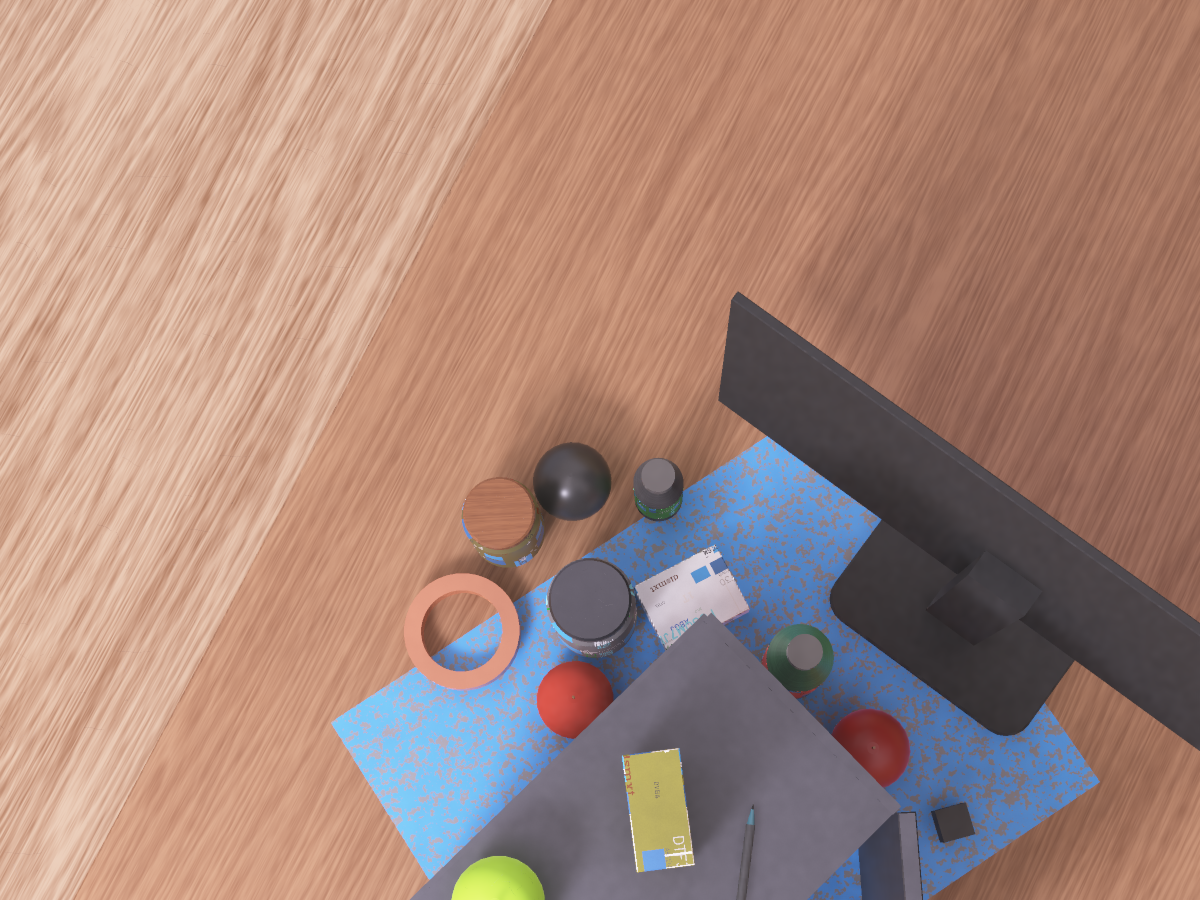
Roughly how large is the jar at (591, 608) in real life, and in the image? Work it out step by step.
True span ≈ 7.7 cm
Edge pixels: (547, 608), (635, 608)
Span in pixels = 635 - 547 = 88 px
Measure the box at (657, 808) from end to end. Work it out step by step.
True span ≈ 7.8 cm
Edge pixels: (650, 752), (665, 868)
Span in pixels = √((665 - 650)² + (868 - 752)²) = 117 px
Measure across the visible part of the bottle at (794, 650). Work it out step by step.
True span ≈ 5.7 cm
Edge pixels: (777, 633), (823, 680)
Span in pixels = √((823 - 777)² + (680 - 633)²) = 66 px
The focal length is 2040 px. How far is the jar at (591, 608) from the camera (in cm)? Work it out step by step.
Distance from the camera = focal length × true span / span in pixels = 2040 × 7.7 / 88 = 178.5 cm
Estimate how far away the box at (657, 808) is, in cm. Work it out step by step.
Distance from the camera = focal length × true span / span in pixels = 2040 × 7.8 / 117 = 136.0 cm
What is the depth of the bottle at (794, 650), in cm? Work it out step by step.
Distance from the camera = focal length × true span / span in pixels = 2040 × 5.7 / 66 = 176.2 cm
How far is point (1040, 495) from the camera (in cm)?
193.3
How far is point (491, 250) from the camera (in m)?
1.99
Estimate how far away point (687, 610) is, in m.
1.89
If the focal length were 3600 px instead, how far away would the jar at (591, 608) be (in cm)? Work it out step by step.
Distance from the camera = focal length × true span / span in pixels = 3600 × 7.7 / 88 = 315.0 cm
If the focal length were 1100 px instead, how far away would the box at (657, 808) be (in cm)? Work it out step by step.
Distance from the camera = focal length × true span / span in pixels = 1100 × 7.8 / 117 = 73.3 cm
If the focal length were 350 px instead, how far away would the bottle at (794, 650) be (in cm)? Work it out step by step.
Distance from the camera = focal length × true span / span in pixels = 350 × 5.7 / 66 = 30.2 cm
